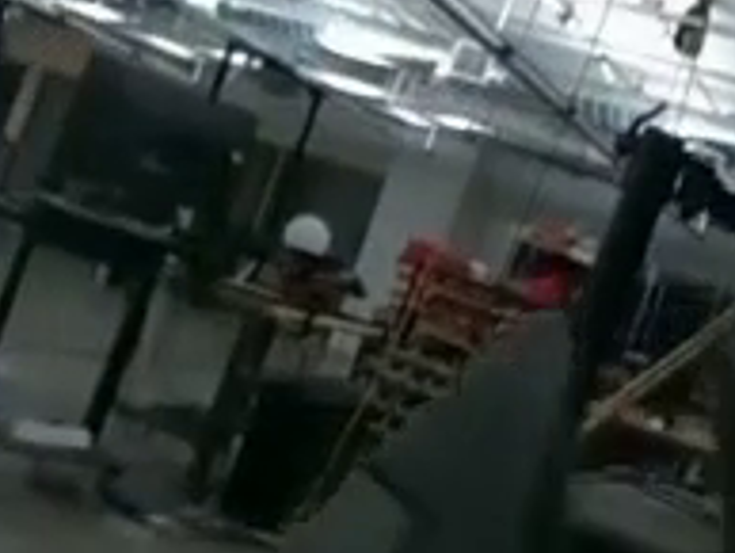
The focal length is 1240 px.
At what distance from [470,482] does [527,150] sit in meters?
4.64

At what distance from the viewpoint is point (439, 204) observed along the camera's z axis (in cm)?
467.2

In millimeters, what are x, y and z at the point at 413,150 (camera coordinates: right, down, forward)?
(183, -481, 4688)

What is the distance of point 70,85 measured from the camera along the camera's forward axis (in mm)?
4011

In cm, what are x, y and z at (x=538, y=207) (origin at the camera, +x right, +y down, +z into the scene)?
(65.6, -26.2, 463.6)

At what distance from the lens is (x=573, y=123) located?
4.66m

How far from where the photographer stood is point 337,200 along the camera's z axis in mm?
4705

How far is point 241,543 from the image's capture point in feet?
11.70

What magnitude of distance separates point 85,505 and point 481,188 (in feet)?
6.20

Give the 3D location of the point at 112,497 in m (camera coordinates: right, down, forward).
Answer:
(-0.698, 0.609, 3.659)

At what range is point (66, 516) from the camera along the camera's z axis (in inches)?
133.65

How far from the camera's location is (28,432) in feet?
12.54

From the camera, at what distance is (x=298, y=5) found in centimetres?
477.5

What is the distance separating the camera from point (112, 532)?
3385mm

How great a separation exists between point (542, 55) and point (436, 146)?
1.753 feet
